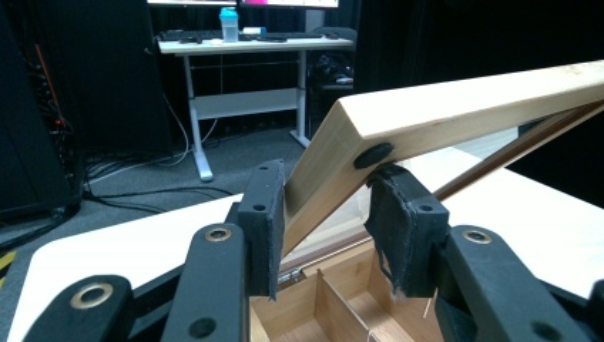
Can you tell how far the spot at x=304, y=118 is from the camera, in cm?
roughly 234.4 cm
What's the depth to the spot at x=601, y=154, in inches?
roughly 36.3 in
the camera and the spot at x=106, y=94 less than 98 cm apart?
no
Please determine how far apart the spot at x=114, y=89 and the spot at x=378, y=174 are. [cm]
roughly 203.1 cm
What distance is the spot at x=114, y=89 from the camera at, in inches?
roughly 68.6 in
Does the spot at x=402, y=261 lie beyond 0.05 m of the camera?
yes
